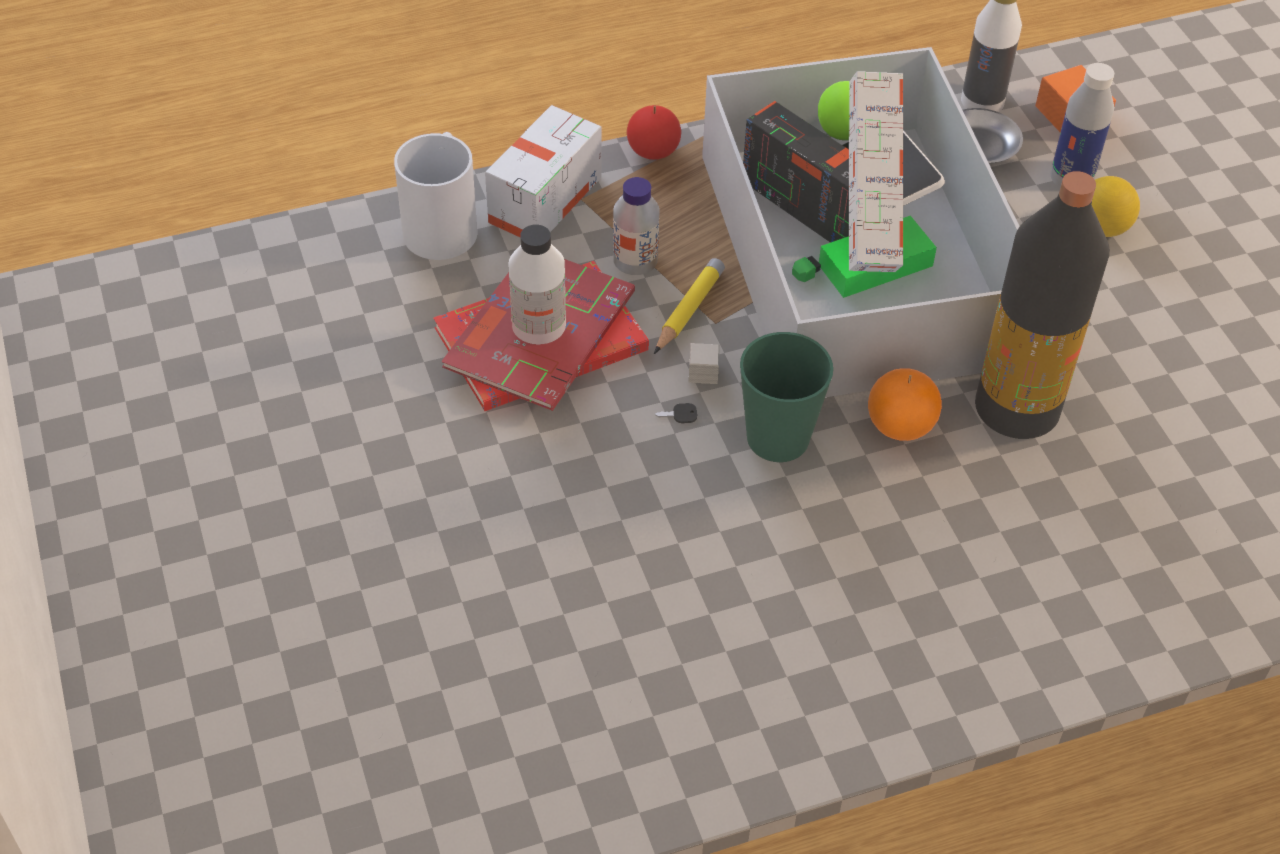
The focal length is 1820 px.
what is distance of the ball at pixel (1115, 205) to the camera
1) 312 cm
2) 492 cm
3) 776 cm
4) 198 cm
4

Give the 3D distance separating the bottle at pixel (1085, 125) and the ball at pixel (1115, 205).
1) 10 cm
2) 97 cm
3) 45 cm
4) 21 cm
1

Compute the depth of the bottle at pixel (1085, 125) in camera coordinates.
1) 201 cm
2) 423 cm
1

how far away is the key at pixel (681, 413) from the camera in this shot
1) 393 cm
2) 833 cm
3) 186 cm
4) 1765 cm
3

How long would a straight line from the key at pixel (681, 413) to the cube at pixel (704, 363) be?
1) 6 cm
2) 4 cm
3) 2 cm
1

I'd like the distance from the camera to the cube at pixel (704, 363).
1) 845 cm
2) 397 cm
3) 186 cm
3

